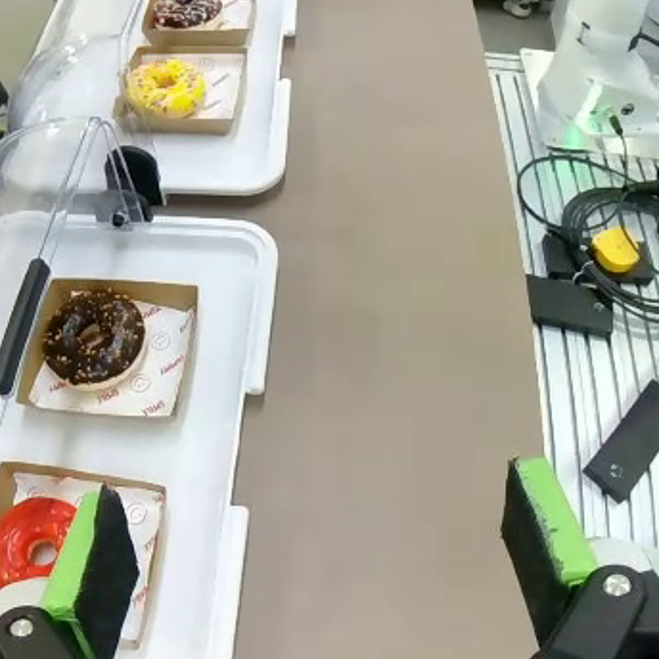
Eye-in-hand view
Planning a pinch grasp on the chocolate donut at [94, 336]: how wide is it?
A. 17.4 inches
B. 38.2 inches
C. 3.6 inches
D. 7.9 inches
C. 3.6 inches
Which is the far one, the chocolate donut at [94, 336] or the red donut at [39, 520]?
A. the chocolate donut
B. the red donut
A. the chocolate donut
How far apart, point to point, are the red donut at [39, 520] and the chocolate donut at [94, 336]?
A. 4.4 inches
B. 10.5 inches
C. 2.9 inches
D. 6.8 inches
D. 6.8 inches
